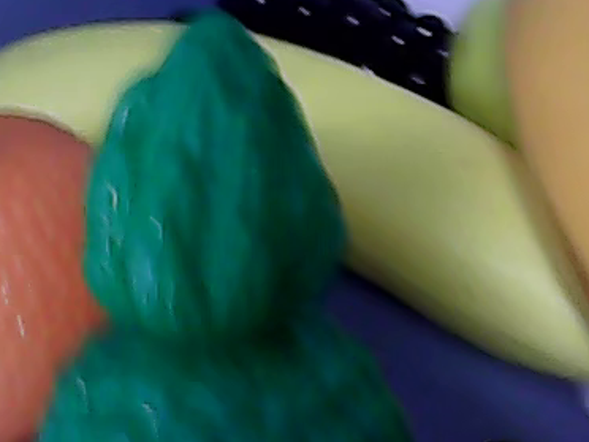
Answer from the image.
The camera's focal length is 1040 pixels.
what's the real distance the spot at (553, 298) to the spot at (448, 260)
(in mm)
18 mm
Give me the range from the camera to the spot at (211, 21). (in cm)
10.5 cm
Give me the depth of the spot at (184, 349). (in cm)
9.9 cm
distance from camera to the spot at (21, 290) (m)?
0.132 m
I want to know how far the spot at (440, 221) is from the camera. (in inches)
6.4 in
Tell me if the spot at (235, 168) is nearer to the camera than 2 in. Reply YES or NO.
NO
